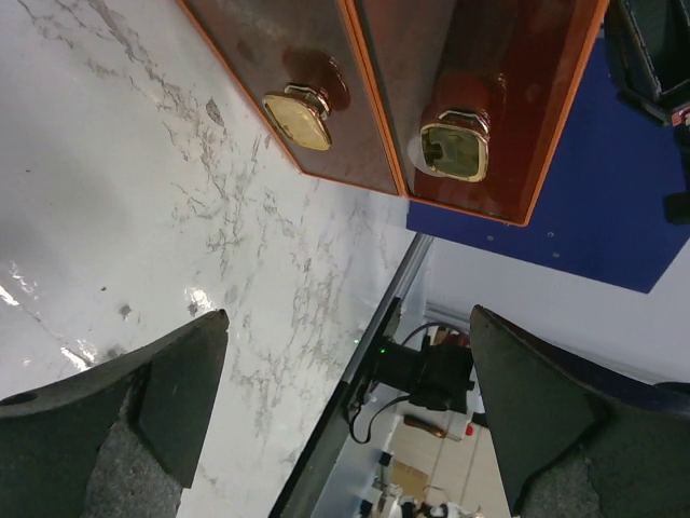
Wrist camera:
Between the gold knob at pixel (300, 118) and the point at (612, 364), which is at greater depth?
point at (612, 364)
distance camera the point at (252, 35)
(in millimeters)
161
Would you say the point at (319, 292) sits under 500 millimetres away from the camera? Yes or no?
yes
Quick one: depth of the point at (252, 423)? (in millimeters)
330
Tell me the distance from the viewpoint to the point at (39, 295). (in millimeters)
146
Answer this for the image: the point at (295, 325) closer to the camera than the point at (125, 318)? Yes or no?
no
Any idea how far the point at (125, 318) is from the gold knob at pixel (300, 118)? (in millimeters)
117
